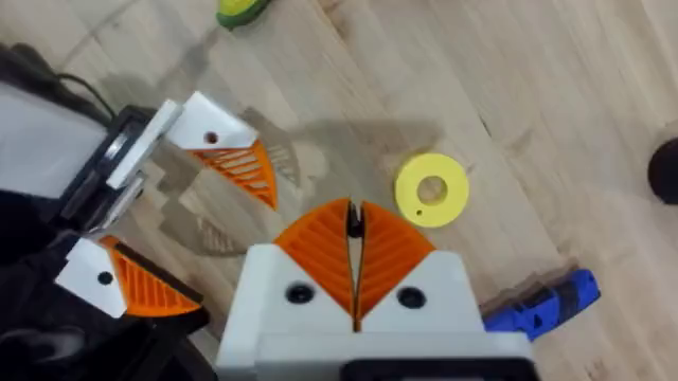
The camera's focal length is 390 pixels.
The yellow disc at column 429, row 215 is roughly 8.8cm across.
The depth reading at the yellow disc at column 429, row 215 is 46.6cm.
